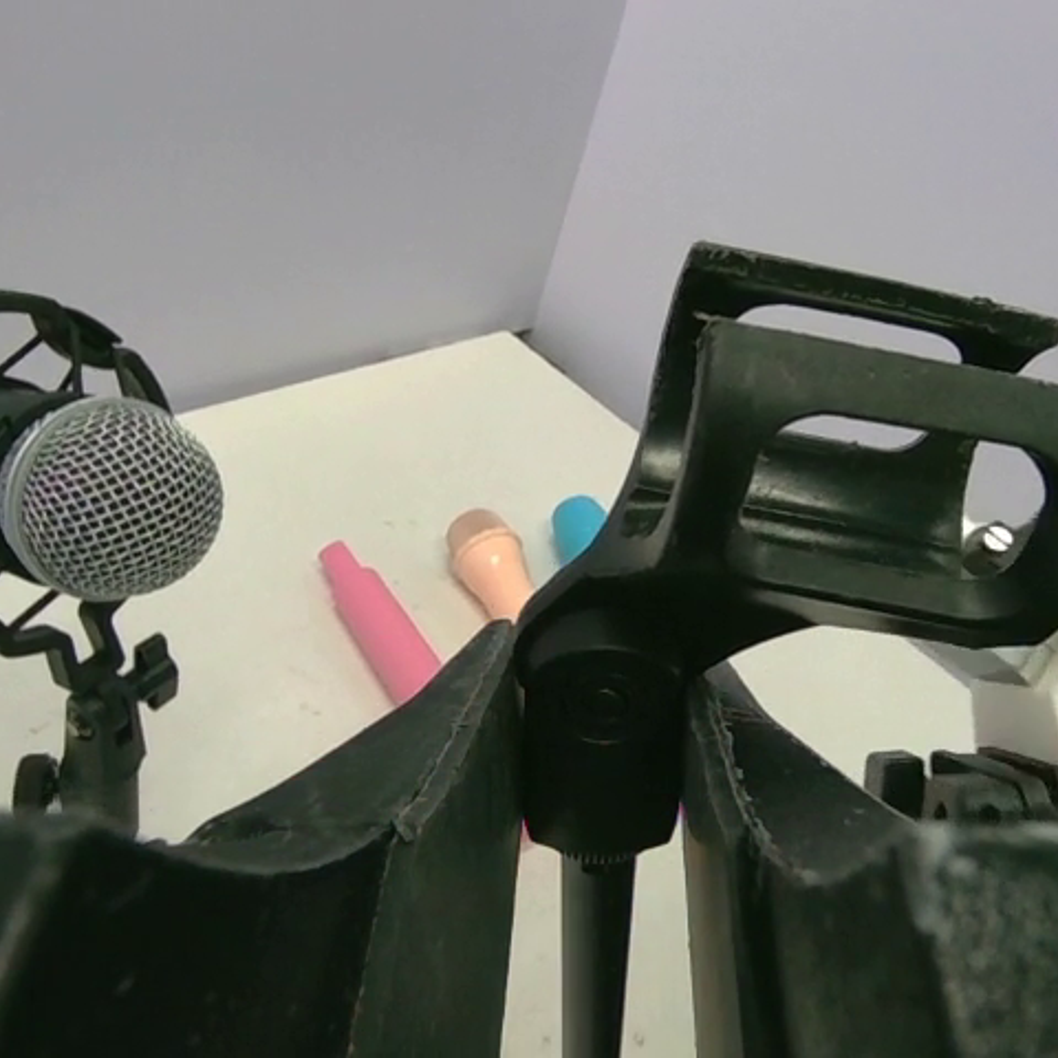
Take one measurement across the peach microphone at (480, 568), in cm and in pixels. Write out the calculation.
Physical size ~ 4.7 cm
Edge pixels: (456, 575), (524, 557)
Size in the image = sqrt((524 - 456)**2 + (575 - 557)**2) = 70 px
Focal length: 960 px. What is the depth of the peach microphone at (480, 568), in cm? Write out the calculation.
Depth = focal length * physical size / size in the image = 960 * 4.7 / 70 = 64.5 cm
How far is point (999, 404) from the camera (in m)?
0.089
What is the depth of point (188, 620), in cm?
56.3
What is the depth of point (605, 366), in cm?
92.8
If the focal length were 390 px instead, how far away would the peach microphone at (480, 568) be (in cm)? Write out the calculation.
Depth = focal length * physical size / size in the image = 390 * 4.7 / 70 = 26.2 cm
